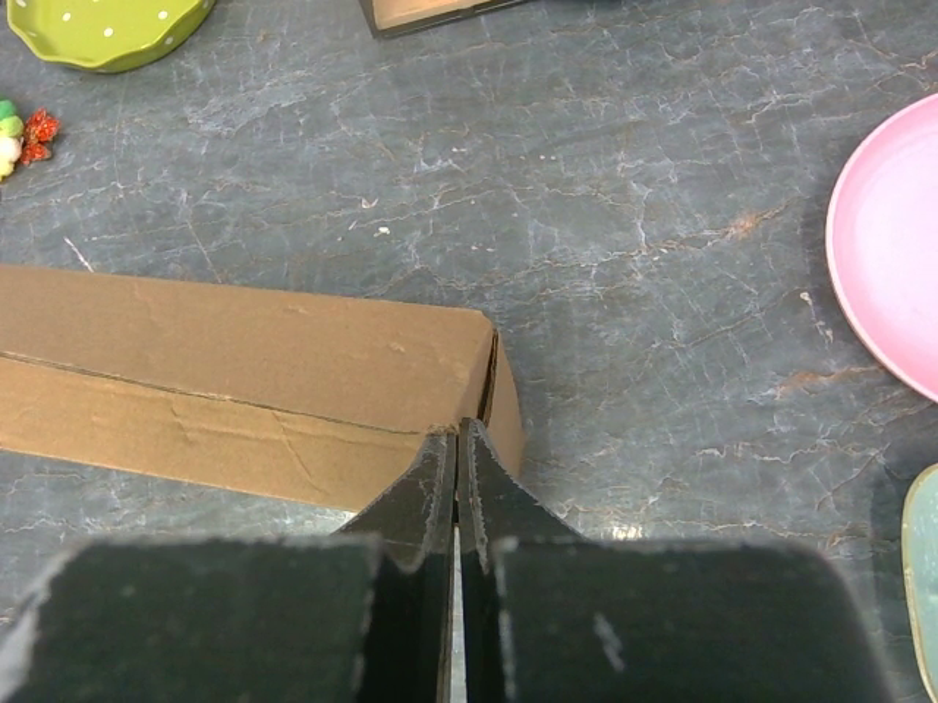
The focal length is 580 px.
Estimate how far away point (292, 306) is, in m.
0.20
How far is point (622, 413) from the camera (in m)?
0.34
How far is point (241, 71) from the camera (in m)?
0.44
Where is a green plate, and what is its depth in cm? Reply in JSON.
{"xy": [93, 35], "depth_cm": 46.2}
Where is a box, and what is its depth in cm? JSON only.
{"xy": [295, 396], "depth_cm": 16.8}
